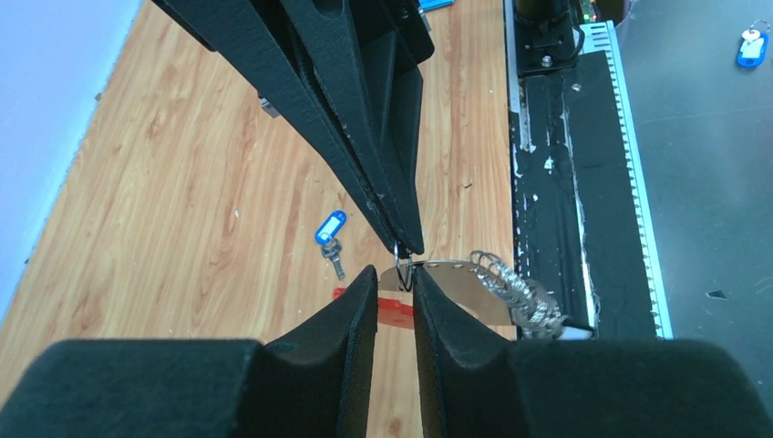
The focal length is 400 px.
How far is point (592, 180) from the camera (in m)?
0.417
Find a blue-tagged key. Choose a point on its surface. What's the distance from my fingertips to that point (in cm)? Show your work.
Where the fingertips would meet: at (391, 272), depth ~ 14.9 cm
Blue-tagged key: at (334, 223), depth ~ 47.6 cm
Ahead = object depth - fingertip depth = 47.6 - 14.9 = 32.7 cm
Right of the fingertips ~ -7.1 cm
Down from the fingertips ~ -1.8 cm
Distance = sqrt(ahead**2 + right**2 + down**2) = sqrt(32.7**2 + (-7.1)**2 + (-1.8)**2) = 33.5 cm
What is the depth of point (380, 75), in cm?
13.6
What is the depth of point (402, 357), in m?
0.400
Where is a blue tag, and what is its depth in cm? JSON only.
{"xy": [752, 49], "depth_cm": 42.0}
